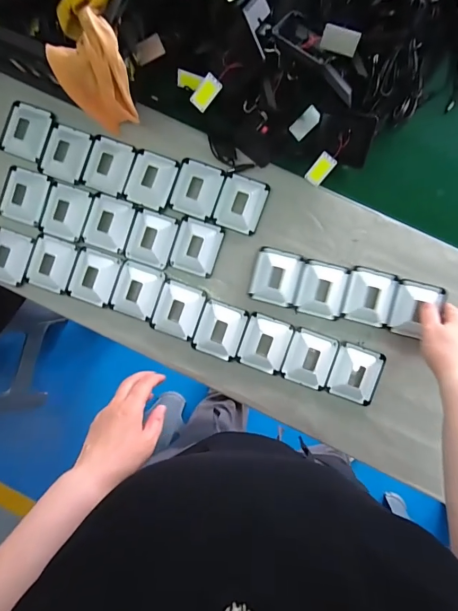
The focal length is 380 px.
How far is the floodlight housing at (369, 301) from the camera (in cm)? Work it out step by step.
Endpoints: (376, 271), (362, 323)
Real size ≈ 7.8 cm
Apparent size = √((376 − 362)² + (323 − 271)²) = 54 px
Distance = focal length × real size ÷ apparent size = 380 × 7.8 ÷ 54 = 54.9 cm
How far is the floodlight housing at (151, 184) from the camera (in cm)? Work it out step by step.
Endpoints: (161, 156), (143, 207)
Real size ≈ 8.0 cm
Apparent size = √((161 − 143)² + (207 − 156)²) = 54 px
Distance = focal length × real size ÷ apparent size = 380 × 8.0 ÷ 54 = 56.3 cm
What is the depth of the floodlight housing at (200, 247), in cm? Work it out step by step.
Endpoints: (205, 222), (188, 273)
Real size ≈ 7.9 cm
Apparent size = √((205 − 188)² + (273 − 222)²) = 54 px
Distance = focal length × real size ÷ apparent size = 380 × 7.9 ÷ 54 = 55.6 cm
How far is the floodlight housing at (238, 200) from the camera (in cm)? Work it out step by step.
Endpoints: (249, 178), (231, 230)
Real size ≈ 8.0 cm
Apparent size = √((249 − 231)² + (230 − 178)²) = 55 px
Distance = focal length × real size ÷ apparent size = 380 × 8.0 ÷ 55 = 55.3 cm
